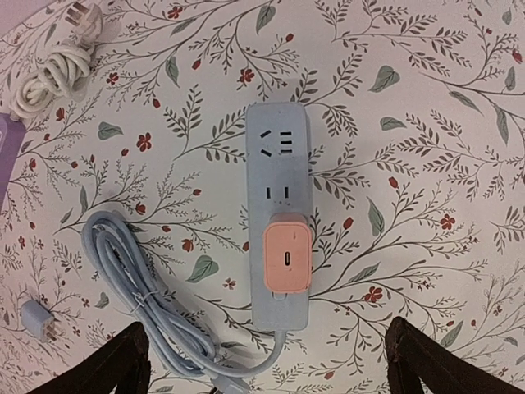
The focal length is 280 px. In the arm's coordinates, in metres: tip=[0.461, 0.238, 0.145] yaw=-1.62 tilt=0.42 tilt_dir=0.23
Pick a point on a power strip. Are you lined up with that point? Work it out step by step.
Power strip: at (277, 144)
Spot straight below the gripper: (279, 283)
Offset right in the image ≈ -0.002 m
Offset up in the image ≈ 0.086 m
Image right, in the arm's axes = (cos(yaw), sin(yaw)) = (cos(-1.62), sin(-1.62)) = (-0.049, -0.999)
Image up, in the arm's axes = (-sin(yaw), cos(yaw)) = (0.999, -0.049)
Move = offset right × image right + offset up × image up = -0.002 × (-0.049, -0.999) + 0.086 × (0.999, -0.049) = (0.086, -0.002) m
Goal = tip + move = (0.461, 0.238) + (0.086, -0.002) = (0.547, 0.236) m
Distance to move = √(0.086² + (-0.002)²) = 0.086 m
Lined up (within 0.02 m)? 0.086 ≥ 0.02, so no
